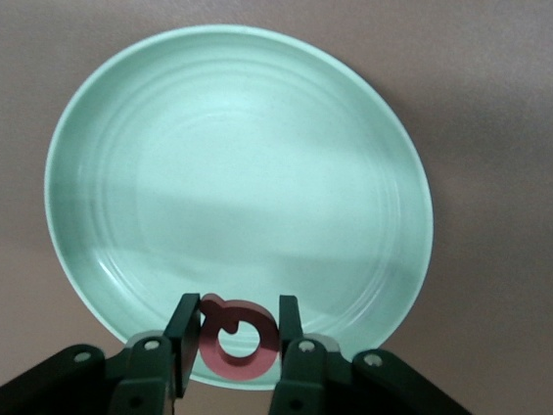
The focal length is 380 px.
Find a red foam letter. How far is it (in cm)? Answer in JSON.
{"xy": [237, 345], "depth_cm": 23.3}
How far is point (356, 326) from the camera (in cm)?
20.8
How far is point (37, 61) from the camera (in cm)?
20.7
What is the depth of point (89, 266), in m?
0.224
